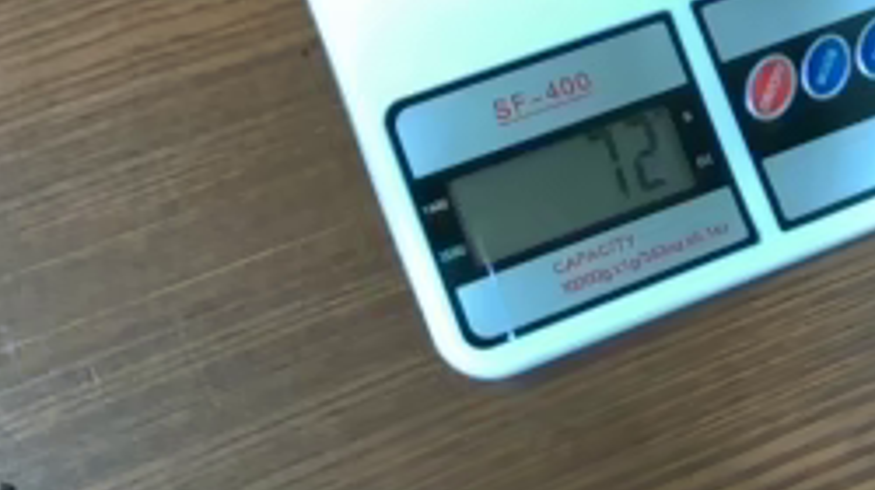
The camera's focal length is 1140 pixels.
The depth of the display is 24.8 cm.
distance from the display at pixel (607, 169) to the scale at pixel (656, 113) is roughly 1.7 cm
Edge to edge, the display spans 1.9 cm.
